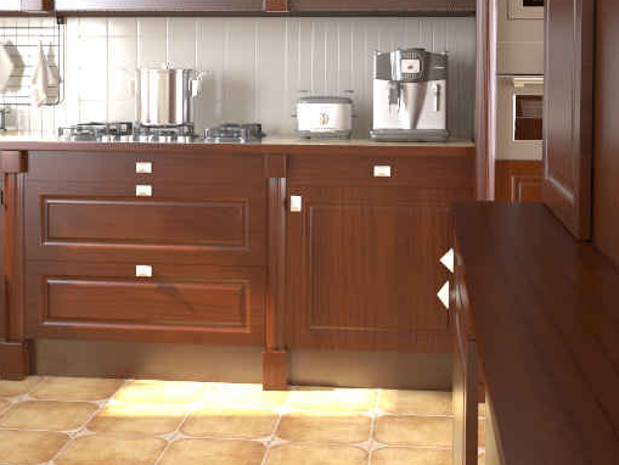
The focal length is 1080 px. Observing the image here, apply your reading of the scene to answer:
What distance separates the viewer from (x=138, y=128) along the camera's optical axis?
12.4 ft

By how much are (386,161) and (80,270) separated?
1.10 meters

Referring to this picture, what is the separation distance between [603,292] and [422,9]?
2.43 meters

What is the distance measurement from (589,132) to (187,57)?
2.72 metres

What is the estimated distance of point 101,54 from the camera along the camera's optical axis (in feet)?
13.6

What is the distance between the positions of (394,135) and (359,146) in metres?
0.20

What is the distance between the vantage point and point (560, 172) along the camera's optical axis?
1824 mm

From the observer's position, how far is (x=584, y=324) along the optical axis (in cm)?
110

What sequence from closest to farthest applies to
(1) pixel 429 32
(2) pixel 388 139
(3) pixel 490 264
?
(3) pixel 490 264, (2) pixel 388 139, (1) pixel 429 32

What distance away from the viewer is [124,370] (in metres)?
3.73

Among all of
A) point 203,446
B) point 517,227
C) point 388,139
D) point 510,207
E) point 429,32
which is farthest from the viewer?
point 429,32

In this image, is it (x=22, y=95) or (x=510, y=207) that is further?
(x=22, y=95)

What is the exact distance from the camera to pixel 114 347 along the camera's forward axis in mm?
3721

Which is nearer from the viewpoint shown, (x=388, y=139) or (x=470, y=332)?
(x=470, y=332)

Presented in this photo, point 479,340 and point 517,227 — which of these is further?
point 517,227

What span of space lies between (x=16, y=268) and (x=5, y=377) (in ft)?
1.22

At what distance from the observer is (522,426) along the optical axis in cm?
79

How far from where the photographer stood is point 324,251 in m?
3.57

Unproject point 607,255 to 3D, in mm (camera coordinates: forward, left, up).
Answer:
(1493, -409, -30)

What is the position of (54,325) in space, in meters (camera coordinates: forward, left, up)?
(3.71, 0.87, -0.31)

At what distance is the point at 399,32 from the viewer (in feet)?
13.1

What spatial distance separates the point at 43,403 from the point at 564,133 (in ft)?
7.32

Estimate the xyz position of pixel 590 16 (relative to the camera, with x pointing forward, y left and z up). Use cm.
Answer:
(157, -42, 32)
